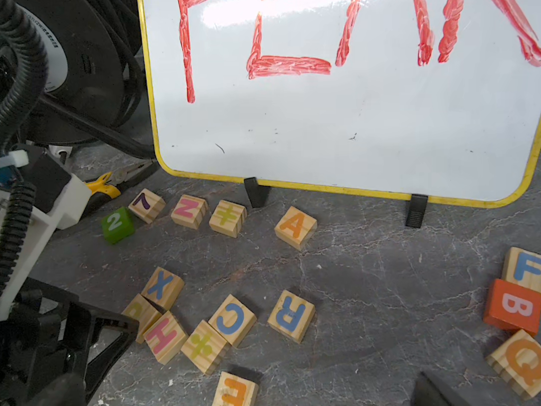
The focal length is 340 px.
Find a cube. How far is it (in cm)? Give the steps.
Pixel: (513, 304)
Opposite edges: (509, 330), (519, 285)
Span in the image = sqrt((519 - 509)^2 + (330 - 285)^2) = 46 px
True span ≈ 3.3 cm
Depth = focal length * true span / span in the image = 340 * 3.3 / 46 = 24.4 cm
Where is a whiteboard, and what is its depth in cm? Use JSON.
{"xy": [317, 102], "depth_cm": 31.1}
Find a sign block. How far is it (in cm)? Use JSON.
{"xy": [527, 367], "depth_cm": 22.5}
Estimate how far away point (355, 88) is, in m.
0.296
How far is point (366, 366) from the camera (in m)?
0.260
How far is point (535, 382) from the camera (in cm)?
22.0
